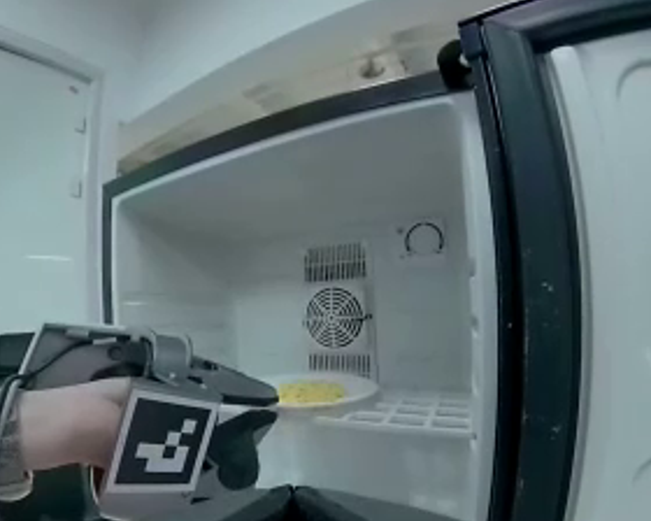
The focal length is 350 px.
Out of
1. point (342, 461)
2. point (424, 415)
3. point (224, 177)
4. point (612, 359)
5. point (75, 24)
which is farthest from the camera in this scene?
point (75, 24)

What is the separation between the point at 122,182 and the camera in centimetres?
36.4

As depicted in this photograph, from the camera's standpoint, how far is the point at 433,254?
42.6 cm

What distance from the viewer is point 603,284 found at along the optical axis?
135 mm

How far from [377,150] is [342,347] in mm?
263

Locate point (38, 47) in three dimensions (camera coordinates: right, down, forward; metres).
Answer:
(-1.273, -1.041, 1.232)

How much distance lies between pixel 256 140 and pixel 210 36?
1607mm

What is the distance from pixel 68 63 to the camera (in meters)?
1.380

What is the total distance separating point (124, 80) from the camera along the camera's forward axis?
66.37 inches

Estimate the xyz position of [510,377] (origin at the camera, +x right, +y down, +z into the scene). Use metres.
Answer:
(0.095, 0.057, 0.162)

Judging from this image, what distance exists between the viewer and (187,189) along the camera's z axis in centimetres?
35.3

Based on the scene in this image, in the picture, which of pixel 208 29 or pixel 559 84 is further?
pixel 208 29

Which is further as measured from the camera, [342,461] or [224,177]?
[342,461]

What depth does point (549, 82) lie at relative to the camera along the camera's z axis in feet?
0.508

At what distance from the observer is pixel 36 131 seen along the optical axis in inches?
50.05

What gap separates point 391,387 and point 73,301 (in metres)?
1.550

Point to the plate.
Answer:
(361,391)

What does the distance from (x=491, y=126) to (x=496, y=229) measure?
54mm
